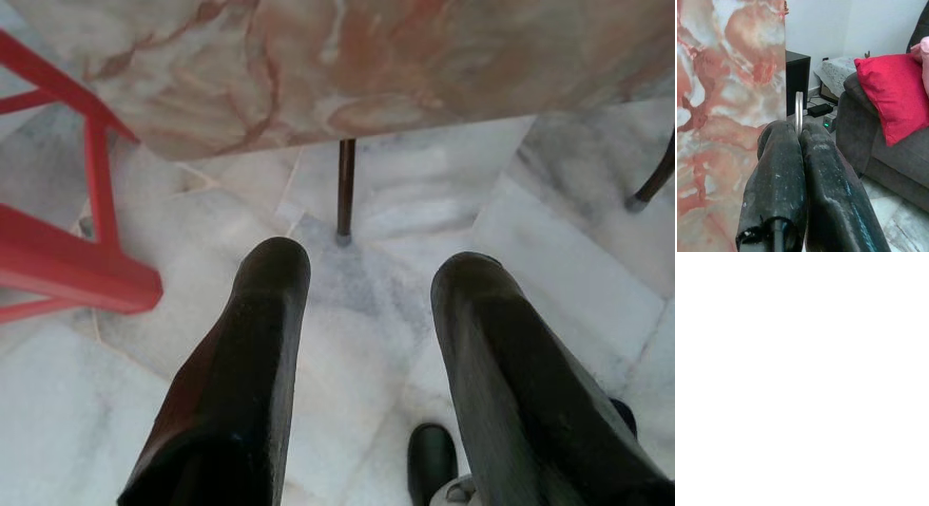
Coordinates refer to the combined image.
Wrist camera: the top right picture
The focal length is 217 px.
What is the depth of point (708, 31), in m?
0.24
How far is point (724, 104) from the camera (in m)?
0.29
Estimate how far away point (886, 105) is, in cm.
74.1
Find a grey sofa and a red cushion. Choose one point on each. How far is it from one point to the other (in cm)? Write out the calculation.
Grey sofa: pixel (902, 158), depth ~ 77.2 cm
Red cushion: pixel (882, 90), depth ~ 74.5 cm
Gap across the image ~ 25.7 cm
Depth gap = 77.2 - 74.5 = 2.7 cm
Straight-line distance = sqrt(gap across the image**2 + depth gap**2) = sqrt(25.7**2 + 2.7**2) = 25.8 cm
